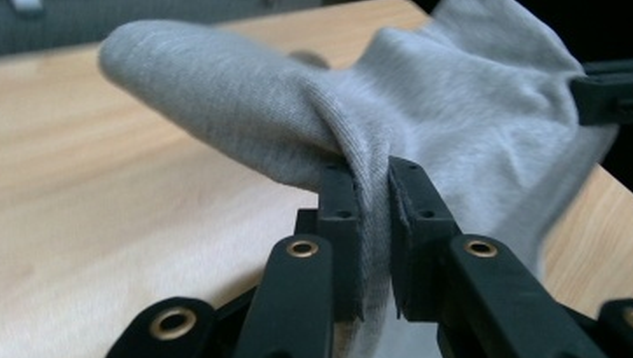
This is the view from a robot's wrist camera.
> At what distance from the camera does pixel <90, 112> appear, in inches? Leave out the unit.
11.5
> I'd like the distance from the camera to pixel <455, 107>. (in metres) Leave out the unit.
0.172
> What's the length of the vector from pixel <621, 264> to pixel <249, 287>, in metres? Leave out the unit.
0.357
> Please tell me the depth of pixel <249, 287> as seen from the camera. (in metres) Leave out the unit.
0.250
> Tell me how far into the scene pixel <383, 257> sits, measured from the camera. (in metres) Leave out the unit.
0.094
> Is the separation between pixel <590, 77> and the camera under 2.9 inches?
No
